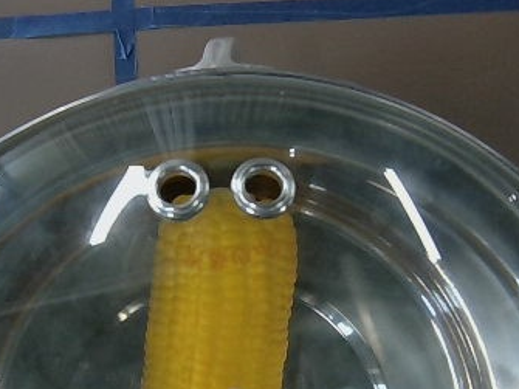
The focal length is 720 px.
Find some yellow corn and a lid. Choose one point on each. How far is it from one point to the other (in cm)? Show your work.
Yellow corn: at (225, 262), depth ~ 23.4 cm
Lid: at (214, 234), depth ~ 23.5 cm
Offset across the image ~ 1.0 cm
Depth offset = 23.5 - 23.4 = 0.1 cm
Total distance = sqrt(offset across the image**2 + depth offset**2) = sqrt(1.0**2 + 0.1**2) = 1.0 cm
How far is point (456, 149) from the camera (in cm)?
19.9
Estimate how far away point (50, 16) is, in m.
0.324
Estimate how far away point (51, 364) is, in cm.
27.0
